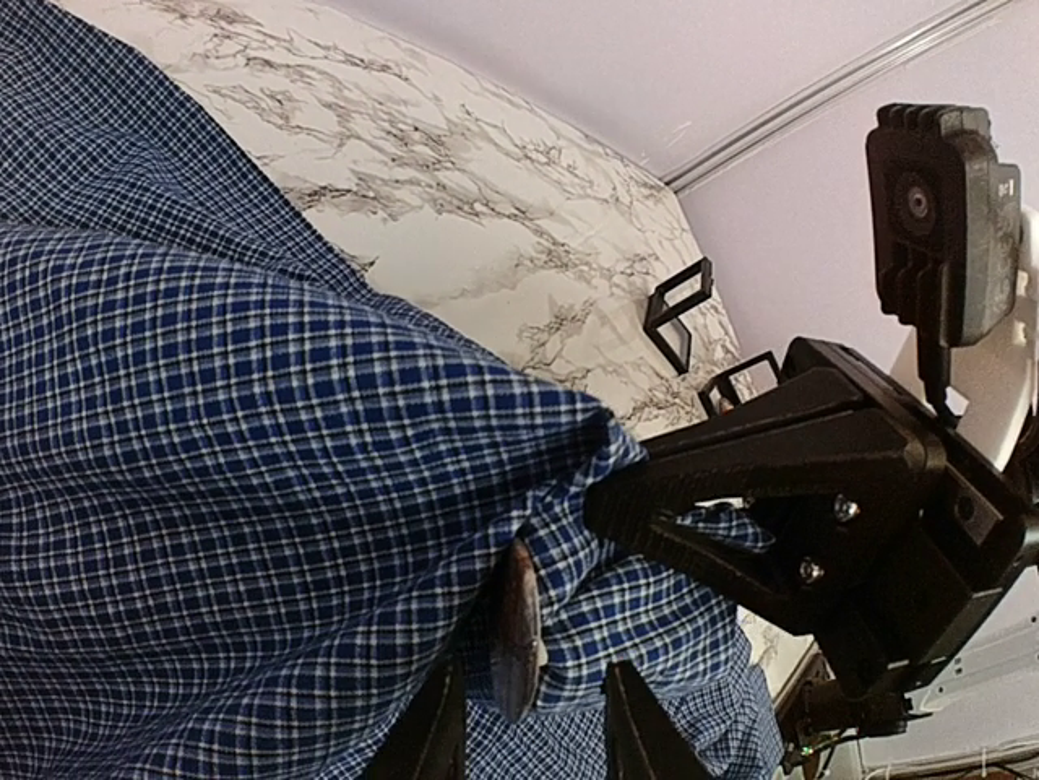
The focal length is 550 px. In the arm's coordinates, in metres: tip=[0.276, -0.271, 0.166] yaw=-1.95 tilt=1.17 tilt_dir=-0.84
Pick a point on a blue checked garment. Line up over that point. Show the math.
Blue checked garment: pixel (271, 478)
Spot straight below the gripper: (265, 673)
Gap right in the picture ≈ -0.041 m
Gap up in the picture ≈ 0.043 m
Picture right, in the arm's axes = (cos(yaw), sin(yaw)) = (cos(-1.95), sin(-1.95)) = (-0.370, -0.929)
Picture up, in the arm's axes = (-sin(yaw), cos(yaw)) = (0.929, -0.370)
Move = gap right × picture right + gap up × picture up = -0.041 × (-0.370, -0.929) + 0.043 × (0.929, -0.370) = (0.055, 0.022) m
New position = tip + move = (0.276, -0.271) + (0.055, 0.022) = (0.331, -0.249) m
Distance to move = √(0.055² + 0.022²) = 0.059 m
Already lined up (within 0.02 m)? 0.059 ≥ 0.02, so no
